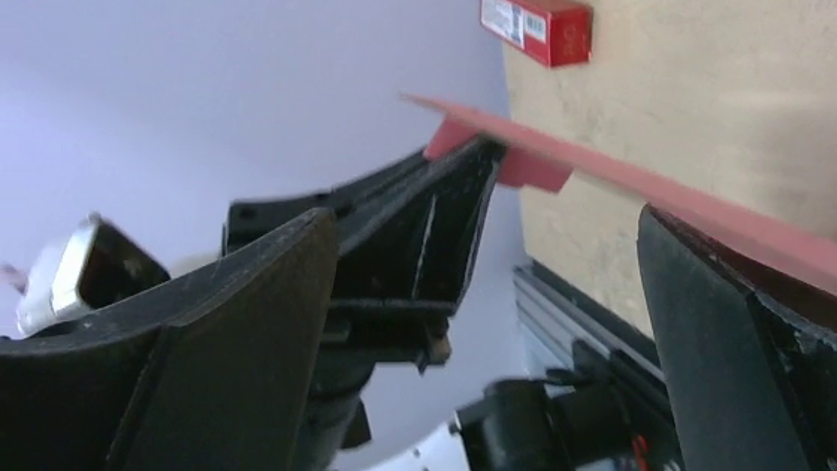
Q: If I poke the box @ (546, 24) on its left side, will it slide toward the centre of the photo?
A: no
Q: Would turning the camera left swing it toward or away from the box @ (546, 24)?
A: away from
